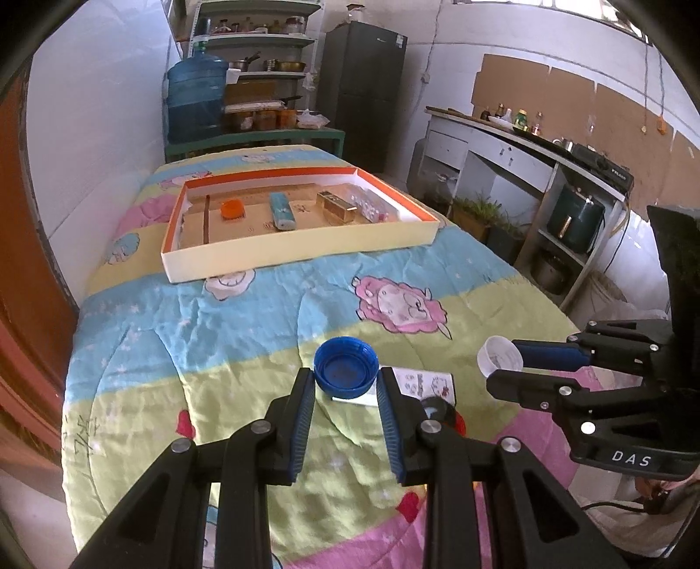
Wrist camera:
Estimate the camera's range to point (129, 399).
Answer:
About 12.4 cm.
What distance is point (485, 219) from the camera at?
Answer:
About 124.6 cm.
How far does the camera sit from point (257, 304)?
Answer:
About 20.5 cm.
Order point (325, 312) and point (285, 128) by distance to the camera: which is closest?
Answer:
Point (325, 312).
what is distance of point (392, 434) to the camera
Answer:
About 8.2 cm.
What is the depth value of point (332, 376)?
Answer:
About 12.3 cm.
